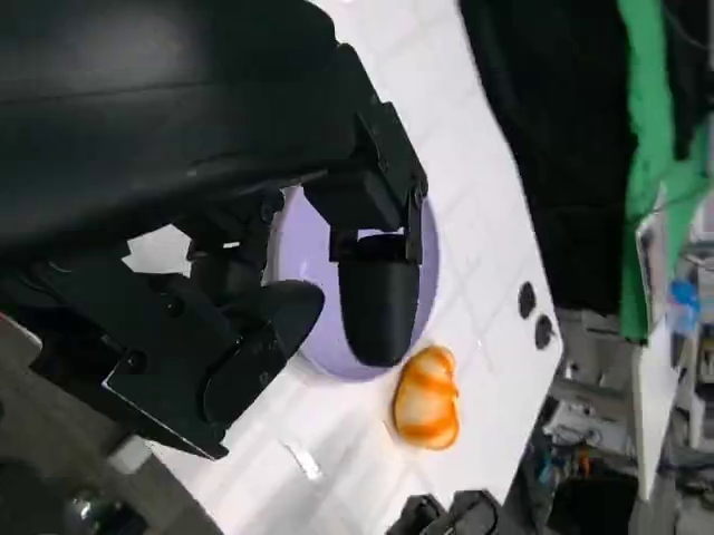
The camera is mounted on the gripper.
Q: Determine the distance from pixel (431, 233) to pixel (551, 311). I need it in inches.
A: 16.9 in
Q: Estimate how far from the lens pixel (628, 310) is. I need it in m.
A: 0.926 m
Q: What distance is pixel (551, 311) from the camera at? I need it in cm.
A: 76.2 cm
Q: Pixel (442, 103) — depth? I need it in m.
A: 0.498 m
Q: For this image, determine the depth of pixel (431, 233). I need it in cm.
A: 44.0 cm
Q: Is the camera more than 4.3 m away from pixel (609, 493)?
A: nope
